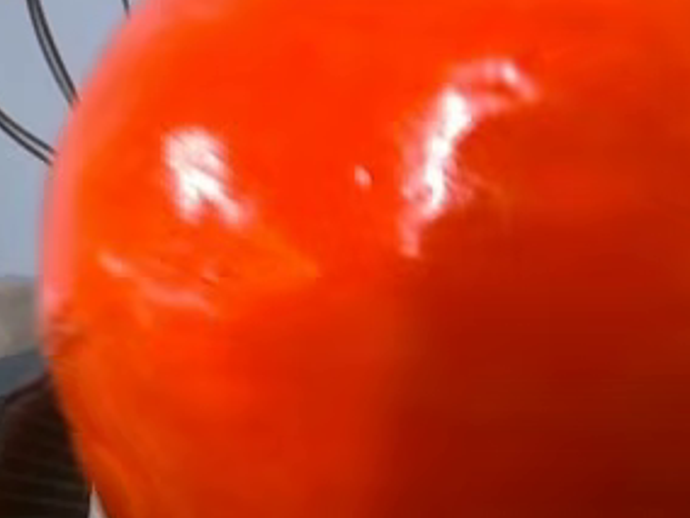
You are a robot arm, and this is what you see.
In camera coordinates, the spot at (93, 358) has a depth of 6.3 cm.
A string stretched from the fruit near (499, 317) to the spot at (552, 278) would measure 0.4 cm.
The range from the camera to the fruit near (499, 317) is 5.4 cm.
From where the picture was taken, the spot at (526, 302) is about 5.4 cm away.
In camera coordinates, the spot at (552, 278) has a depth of 5.3 cm.
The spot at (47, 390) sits 7.2 cm from the camera.
